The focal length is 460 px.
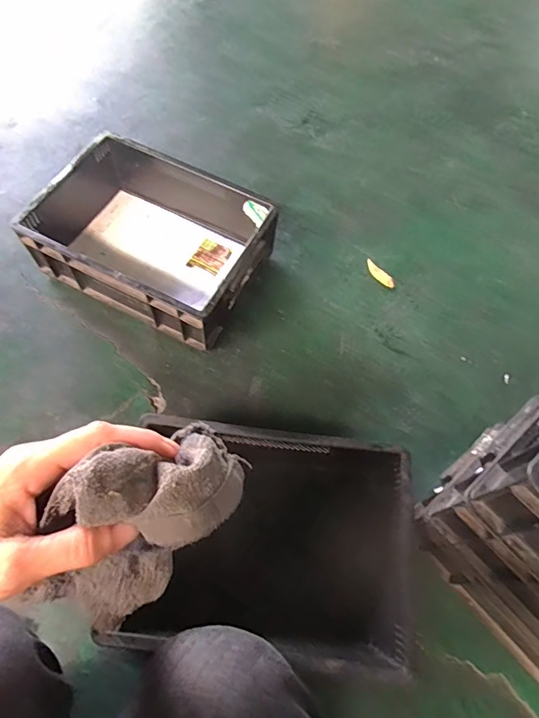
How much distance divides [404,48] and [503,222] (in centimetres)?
61.5

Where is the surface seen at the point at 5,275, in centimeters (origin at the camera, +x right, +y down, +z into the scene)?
(-45.2, -14.3, 78.7)

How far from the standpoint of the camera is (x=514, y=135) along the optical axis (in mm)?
1058

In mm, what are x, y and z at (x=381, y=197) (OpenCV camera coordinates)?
(231, -332, 958)

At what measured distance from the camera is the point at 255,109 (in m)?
1.05

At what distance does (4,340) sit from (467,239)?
2.803ft

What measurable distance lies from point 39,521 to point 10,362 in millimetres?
592

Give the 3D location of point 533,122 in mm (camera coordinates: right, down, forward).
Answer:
(618, -555, 1096)

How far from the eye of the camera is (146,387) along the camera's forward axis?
0.71 metres

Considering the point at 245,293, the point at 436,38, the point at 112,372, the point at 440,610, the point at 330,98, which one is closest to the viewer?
the point at 440,610

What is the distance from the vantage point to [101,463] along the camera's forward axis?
206 millimetres

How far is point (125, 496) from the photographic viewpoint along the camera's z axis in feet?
0.68

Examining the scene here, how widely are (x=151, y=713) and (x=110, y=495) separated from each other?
0.512ft

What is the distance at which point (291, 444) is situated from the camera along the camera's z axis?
0.57 metres

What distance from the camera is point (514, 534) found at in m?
0.42

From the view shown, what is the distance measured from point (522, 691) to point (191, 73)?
1.32 metres

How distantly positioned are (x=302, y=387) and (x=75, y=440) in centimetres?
53.6

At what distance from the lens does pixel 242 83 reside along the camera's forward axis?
43.02 inches

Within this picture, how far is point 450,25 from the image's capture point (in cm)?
131.4

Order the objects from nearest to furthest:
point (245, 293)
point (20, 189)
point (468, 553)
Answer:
1. point (468, 553)
2. point (245, 293)
3. point (20, 189)

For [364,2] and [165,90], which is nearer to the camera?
[165,90]

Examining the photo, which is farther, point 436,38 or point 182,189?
point 436,38
